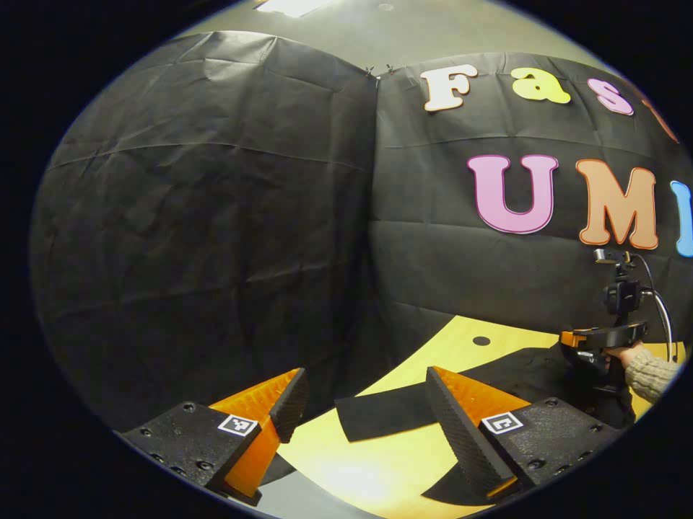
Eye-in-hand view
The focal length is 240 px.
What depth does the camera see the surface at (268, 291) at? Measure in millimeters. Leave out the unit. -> 578
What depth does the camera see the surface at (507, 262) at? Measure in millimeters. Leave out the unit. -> 592
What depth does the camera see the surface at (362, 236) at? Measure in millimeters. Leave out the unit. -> 875
